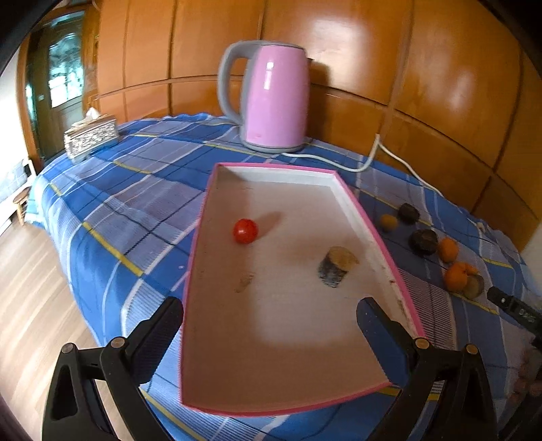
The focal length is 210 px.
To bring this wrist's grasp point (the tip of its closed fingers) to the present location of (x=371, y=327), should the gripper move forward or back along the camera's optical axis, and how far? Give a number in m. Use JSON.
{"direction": "back", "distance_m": 0.044}

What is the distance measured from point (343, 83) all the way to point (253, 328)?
22.56 inches

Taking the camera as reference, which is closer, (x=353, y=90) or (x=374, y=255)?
(x=374, y=255)

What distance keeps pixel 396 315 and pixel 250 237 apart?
0.547 ft

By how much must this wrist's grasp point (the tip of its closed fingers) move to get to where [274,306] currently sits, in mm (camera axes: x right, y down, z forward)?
(5, 25, 41)

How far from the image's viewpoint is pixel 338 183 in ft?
0.98

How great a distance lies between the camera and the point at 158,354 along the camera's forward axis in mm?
72

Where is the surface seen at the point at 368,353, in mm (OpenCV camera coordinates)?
(85, 100, 143)

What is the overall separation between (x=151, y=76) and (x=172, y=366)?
981 mm

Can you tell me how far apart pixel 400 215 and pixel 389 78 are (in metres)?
0.37

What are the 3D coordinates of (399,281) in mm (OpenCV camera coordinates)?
(126, 44, 171)

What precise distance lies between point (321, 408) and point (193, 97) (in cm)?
86.0

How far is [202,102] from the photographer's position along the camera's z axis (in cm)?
60.5

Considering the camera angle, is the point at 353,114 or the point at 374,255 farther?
the point at 353,114

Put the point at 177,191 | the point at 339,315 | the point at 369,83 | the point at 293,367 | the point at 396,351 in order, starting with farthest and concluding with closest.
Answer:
the point at 369,83 > the point at 177,191 > the point at 339,315 > the point at 293,367 > the point at 396,351

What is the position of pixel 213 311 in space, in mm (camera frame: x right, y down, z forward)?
(-46, 62, 162)

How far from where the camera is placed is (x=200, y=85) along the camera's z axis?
1.840 ft

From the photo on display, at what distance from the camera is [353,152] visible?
1.600 ft

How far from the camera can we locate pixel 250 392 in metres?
0.12

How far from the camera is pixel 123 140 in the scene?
48.3 cm

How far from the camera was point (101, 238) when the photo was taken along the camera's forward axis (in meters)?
0.20

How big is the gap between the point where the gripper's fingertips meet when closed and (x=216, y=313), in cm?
6.0

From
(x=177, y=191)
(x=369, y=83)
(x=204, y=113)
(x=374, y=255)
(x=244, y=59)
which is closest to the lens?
(x=374, y=255)

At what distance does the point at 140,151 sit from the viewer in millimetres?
409

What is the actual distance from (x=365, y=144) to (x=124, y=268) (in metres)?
0.59

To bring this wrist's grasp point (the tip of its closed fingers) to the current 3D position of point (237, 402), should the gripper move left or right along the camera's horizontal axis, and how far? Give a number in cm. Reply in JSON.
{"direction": "left", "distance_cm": 2.2}
